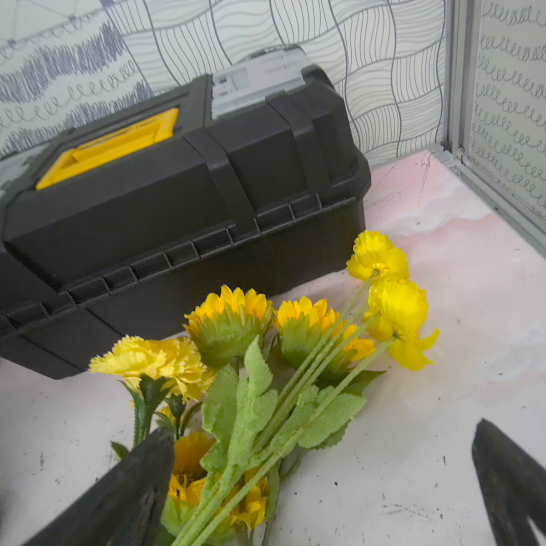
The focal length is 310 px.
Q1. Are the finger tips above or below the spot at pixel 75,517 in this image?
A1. above

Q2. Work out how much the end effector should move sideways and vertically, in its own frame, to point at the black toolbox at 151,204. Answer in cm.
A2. left: 13.7; up: 2.0

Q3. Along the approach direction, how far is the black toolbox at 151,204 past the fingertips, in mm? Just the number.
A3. 177

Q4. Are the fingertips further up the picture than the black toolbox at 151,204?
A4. no

